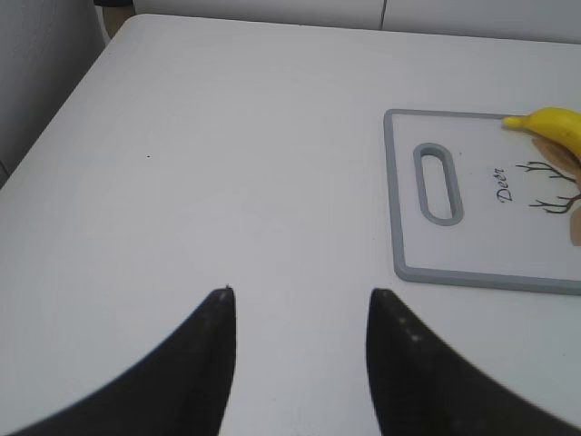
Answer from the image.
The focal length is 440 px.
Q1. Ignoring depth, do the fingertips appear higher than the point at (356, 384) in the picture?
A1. Yes

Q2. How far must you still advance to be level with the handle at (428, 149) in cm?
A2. About 37.6 cm

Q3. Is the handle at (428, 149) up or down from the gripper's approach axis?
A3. Down

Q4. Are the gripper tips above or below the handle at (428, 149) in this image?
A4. Below

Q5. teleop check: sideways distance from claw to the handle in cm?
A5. Right by 14.3 cm

